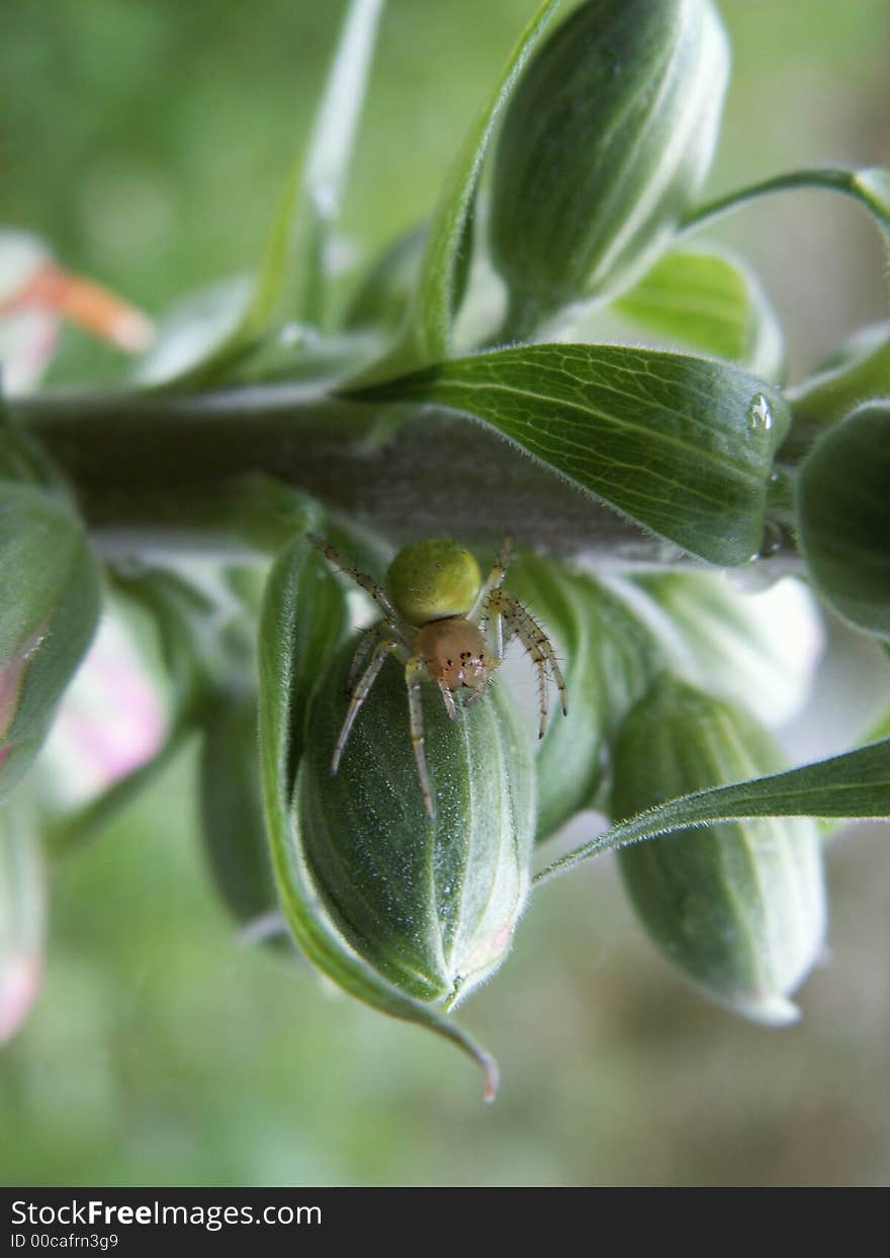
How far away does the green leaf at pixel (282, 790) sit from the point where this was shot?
The green leaf at pixel (282, 790) appears at a camera distance of 63 millimeters.
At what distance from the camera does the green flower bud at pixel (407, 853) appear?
In this image, the depth of the green flower bud at pixel (407, 853) is roughly 65 millimeters.
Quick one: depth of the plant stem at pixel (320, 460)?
The plant stem at pixel (320, 460) is at a depth of 79 millimeters.
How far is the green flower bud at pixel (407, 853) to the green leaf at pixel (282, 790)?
Going straight from the green flower bud at pixel (407, 853) to the green leaf at pixel (282, 790) covers 5 millimeters.
